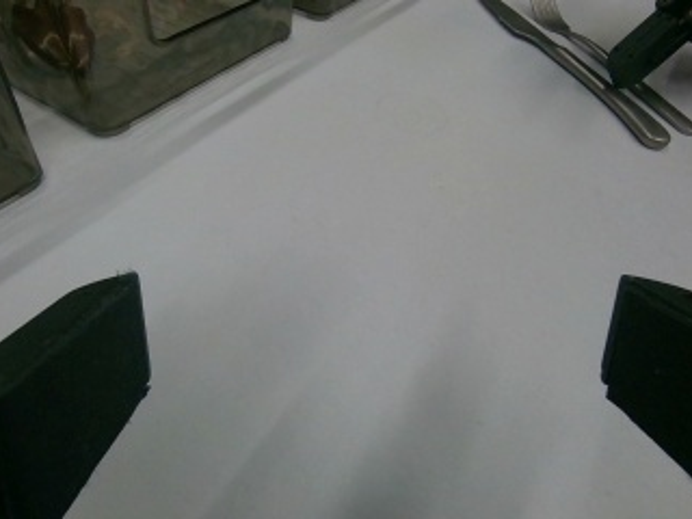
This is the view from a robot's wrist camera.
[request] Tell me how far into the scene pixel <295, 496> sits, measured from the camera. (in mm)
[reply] approx. 128mm
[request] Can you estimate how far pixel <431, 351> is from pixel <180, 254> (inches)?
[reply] approx. 3.9in
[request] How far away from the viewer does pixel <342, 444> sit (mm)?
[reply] approx. 139mm
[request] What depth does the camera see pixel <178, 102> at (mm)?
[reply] approx. 236mm
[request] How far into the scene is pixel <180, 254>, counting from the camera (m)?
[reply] approx. 0.175m
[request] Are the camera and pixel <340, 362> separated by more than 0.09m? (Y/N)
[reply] Y
